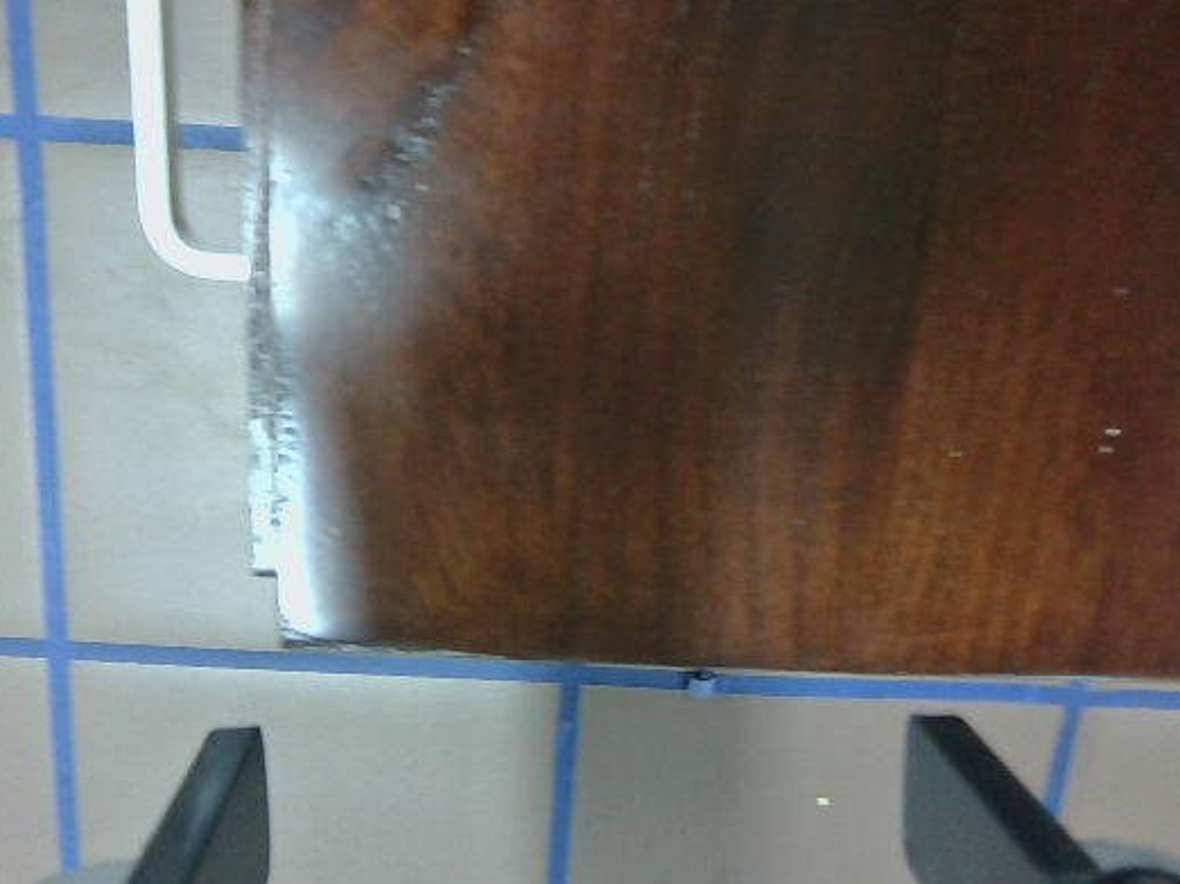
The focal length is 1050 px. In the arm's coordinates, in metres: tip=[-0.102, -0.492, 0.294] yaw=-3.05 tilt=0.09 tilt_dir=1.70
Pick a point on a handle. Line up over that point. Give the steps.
Handle: pixel (157, 154)
Where the gripper would land: (550, 530)
Offset right in the image ≈ -0.100 m
Offset up in the image ≈ 0.089 m
Image right, in the arm's axes = (cos(yaw), sin(yaw)) = (cos(-3.05), sin(-3.05)) = (-0.996, -0.091)
Image up, in the arm's axes = (-sin(yaw), cos(yaw)) = (0.091, -0.996)
Move = offset right · image right + offset up · image up = -0.100 · (-0.996, -0.091) + 0.089 · (0.091, -0.996) = (0.108, -0.080) m
Goal = tip + move = (-0.102, -0.492) + (0.108, -0.080) = (0.006, -0.572) m
Length of the move = √(0.108² + (-0.080)²) = 0.134 m
Lined up to begin with (within 0.02 m)? 0.134 ≥ 0.02, so no
